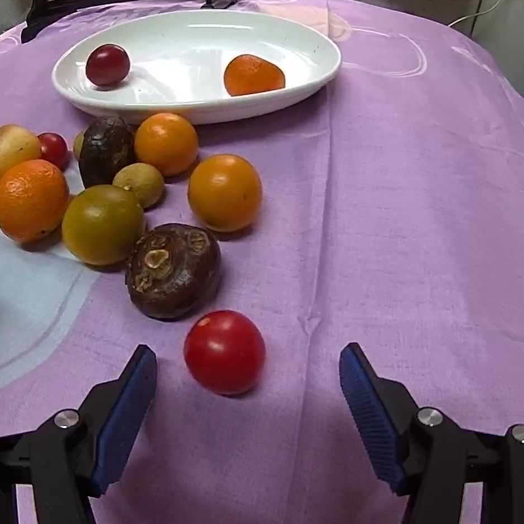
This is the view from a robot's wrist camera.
Which object is smaller, the small red tomato at pixel x=222, y=347 or the dark brown fruit at pixel x=172, y=272, in terms of real physical size? Answer: small red tomato
Which way must the small orange fruit at pixel x=30, y=199 move to be centred horizontally in the photo, right or left? Answer: right
Toward the small orange fruit at pixel x=30, y=199: must the white oval plate at pixel x=178, y=53 shift left or right in the frame? Answer: left
